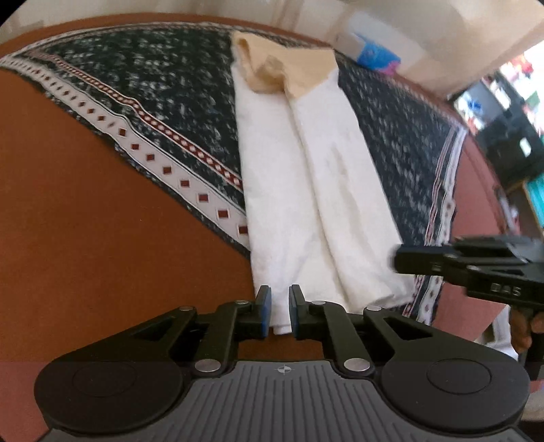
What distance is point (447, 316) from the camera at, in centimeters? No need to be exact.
25 centimeters.
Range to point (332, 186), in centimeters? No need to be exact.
25 centimeters.
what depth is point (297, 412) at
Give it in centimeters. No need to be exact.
4 centimeters.
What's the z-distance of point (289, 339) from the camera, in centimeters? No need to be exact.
18 centimeters.
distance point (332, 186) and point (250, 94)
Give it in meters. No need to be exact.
0.14 meters.
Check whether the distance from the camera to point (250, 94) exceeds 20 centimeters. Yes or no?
Yes.
